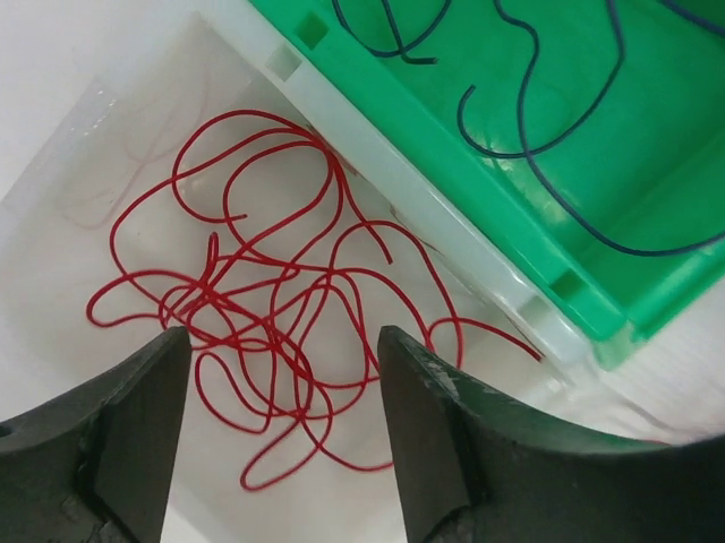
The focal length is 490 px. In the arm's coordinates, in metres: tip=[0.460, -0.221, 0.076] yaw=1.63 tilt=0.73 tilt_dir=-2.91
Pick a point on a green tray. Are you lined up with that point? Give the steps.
Green tray: pixel (657, 166)
Where the gripper would land if lowered straight down: (306, 293)
Error right in the image ≈ 0.133 m
Error up in the image ≈ 0.051 m
Image right, in the arm's axes = (cos(yaw), sin(yaw)) = (cos(1.63), sin(1.63)) = (-0.059, 0.998)
Image up, in the arm's axes = (-sin(yaw), cos(yaw)) = (-0.998, -0.059)
Move = error right × image right + error up × image up = 0.133 × (-0.059, 0.998) + 0.051 × (-0.998, -0.059) = (-0.059, 0.130) m
Target = tip + move = (0.460, -0.221) + (-0.059, 0.130) = (0.401, -0.091) m
Distance to move = √((-0.059)² + 0.130²) = 0.143 m
Lined up (within 0.02 m)? 0.143 ≥ 0.02, so no
